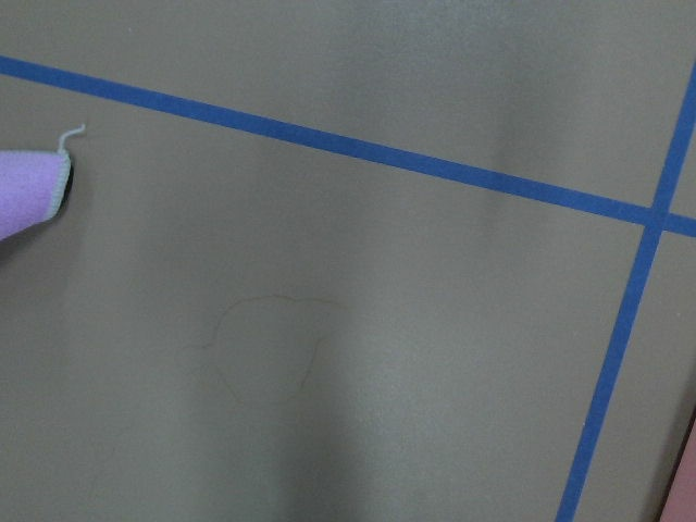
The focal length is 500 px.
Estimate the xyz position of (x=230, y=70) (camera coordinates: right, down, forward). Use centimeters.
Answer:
(-6.7, -10.6, 28.2)

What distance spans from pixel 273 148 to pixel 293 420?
16.0 cm

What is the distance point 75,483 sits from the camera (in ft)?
1.022

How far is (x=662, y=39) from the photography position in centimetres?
26.8

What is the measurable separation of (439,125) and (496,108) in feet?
0.105

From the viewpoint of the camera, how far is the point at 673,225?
0.910 feet

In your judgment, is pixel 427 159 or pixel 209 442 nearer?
pixel 427 159

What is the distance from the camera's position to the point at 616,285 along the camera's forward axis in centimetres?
28.2

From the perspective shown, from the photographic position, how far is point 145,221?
0.293m

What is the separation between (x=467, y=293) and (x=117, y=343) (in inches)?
8.21

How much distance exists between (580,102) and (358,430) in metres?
0.224

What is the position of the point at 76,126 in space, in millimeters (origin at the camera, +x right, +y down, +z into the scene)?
(-157, -77, 289)

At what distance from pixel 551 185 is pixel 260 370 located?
7.77 inches

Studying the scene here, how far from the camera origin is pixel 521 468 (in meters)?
0.296

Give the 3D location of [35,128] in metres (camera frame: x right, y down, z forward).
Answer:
(-0.182, -0.076, 0.291)

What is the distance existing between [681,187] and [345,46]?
0.657ft

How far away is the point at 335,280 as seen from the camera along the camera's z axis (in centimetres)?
29.1

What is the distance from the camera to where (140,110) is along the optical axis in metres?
0.287

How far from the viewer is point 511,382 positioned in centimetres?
29.1
